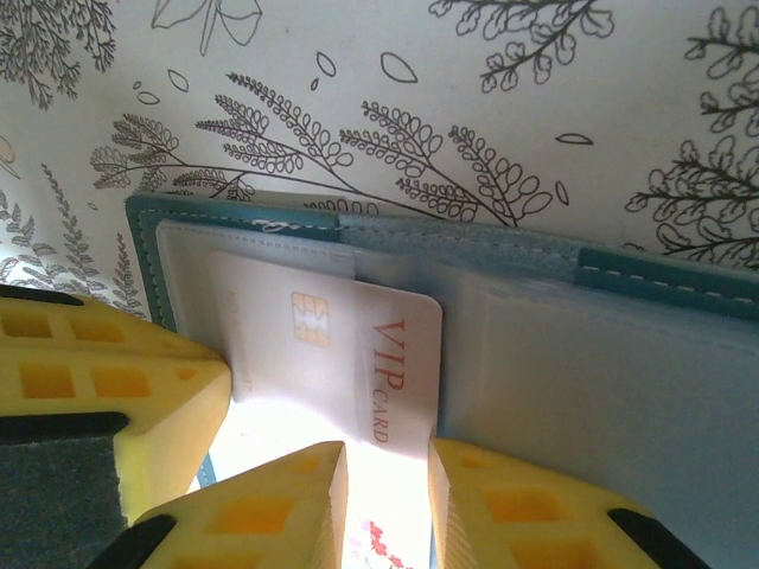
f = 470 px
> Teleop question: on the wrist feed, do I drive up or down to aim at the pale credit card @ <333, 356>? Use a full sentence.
In the wrist camera image, pointing straight at the pale credit card requires the gripper to move up.
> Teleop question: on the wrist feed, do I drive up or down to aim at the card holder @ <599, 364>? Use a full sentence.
In the wrist camera image, pointing straight at the card holder @ <599, 364> requires the gripper to move up.
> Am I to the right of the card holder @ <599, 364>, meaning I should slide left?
No.
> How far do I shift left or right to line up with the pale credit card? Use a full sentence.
The side offset from the fingertips to the pale credit card works out to 0.4 in to the left.
